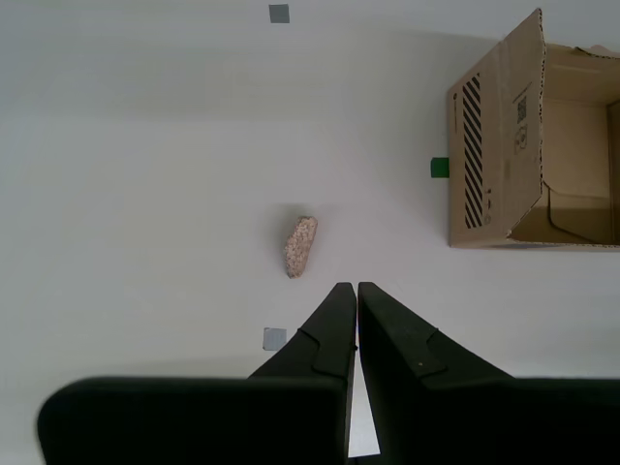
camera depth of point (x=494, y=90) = 0.368 m
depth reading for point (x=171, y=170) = 0.408 m
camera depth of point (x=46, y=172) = 0.389 m
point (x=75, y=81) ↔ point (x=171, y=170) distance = 0.137 m
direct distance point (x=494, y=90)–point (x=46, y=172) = 0.459 m
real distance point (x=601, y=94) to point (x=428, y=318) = 0.352 m
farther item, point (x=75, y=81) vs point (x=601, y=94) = Point (x=601, y=94)
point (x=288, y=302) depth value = 0.418 m
